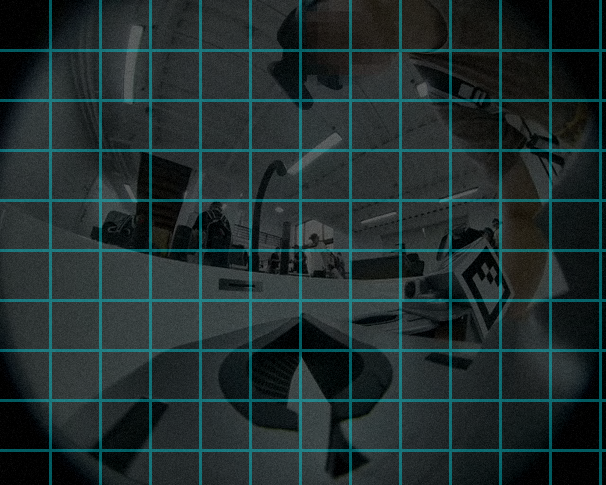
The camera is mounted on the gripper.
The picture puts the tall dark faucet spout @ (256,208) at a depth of 0.43m.
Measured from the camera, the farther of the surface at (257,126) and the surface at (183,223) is the surface at (183,223).
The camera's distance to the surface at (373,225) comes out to 5.40m.
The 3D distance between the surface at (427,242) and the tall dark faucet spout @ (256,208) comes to 6.06m.
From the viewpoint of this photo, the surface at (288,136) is 2.12m away.
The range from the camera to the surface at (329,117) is 1.73m.
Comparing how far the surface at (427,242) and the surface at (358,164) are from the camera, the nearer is the surface at (358,164).
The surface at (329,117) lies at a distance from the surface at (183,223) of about 3.26m.
